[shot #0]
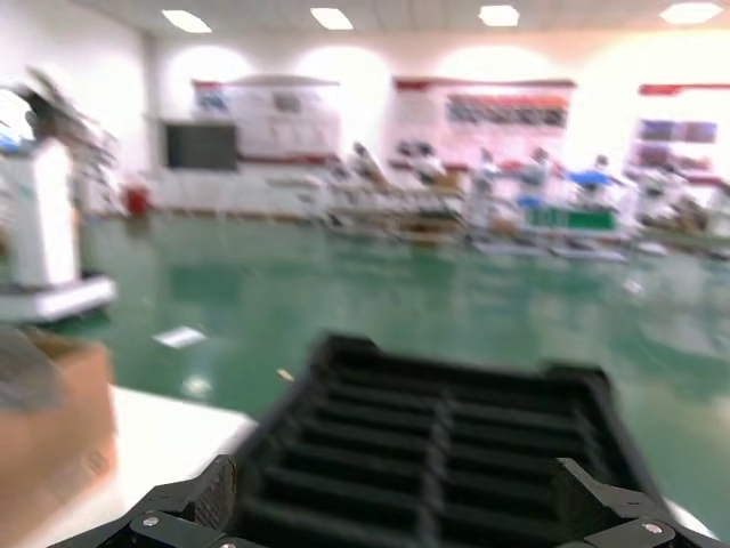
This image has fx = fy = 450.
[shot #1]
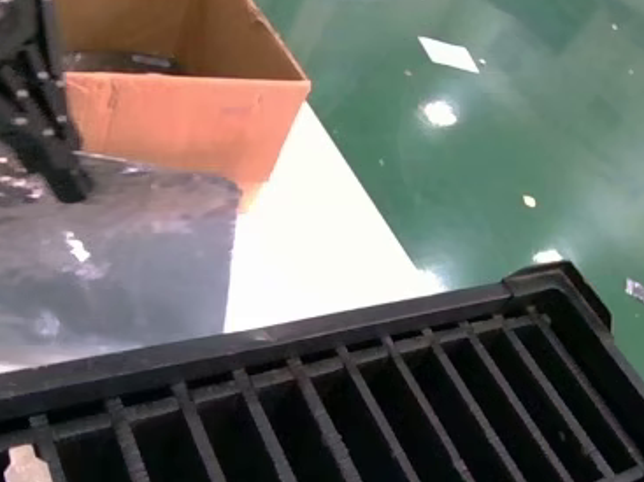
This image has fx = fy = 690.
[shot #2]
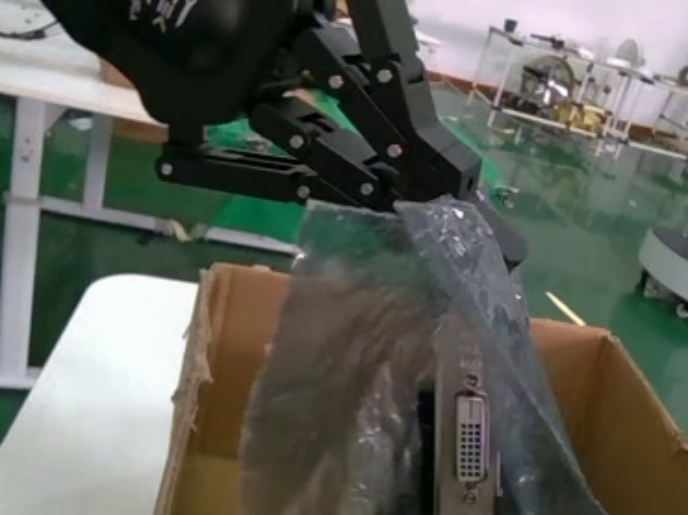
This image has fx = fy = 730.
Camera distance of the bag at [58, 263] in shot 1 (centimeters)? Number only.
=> 45
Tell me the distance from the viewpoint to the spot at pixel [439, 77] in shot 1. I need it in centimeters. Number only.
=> 274
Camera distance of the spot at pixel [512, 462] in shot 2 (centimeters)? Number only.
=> 15
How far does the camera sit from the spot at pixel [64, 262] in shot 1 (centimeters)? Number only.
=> 45
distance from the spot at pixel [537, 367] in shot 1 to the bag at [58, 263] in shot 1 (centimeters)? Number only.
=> 37
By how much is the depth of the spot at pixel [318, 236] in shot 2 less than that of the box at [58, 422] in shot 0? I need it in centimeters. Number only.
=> 27
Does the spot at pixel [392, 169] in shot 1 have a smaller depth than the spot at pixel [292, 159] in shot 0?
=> Yes.
